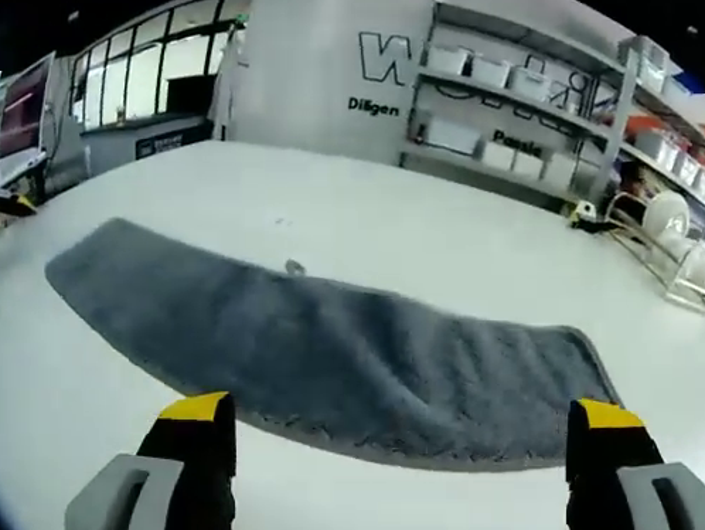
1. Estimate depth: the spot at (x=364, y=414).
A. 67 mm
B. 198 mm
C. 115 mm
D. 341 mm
B
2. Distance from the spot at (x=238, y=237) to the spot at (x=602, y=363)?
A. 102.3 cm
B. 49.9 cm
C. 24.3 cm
B
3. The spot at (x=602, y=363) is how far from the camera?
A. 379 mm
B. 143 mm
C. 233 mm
C
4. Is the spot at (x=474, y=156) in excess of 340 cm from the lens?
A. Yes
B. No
B
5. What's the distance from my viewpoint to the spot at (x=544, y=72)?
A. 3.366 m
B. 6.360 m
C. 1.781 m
C
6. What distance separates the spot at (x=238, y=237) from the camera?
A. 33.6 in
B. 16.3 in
B
